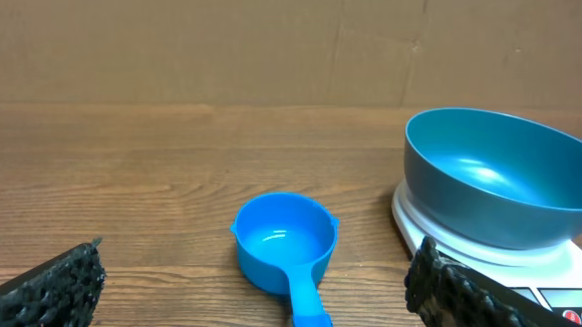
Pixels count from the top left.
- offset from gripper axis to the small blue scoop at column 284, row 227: right: 22 mm; down: 139 mm
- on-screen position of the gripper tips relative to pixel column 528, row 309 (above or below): above
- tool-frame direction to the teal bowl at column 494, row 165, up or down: down
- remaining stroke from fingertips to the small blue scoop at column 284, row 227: 182 mm
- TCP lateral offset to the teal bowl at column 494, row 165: right: 257 mm
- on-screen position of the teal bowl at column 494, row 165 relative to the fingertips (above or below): above
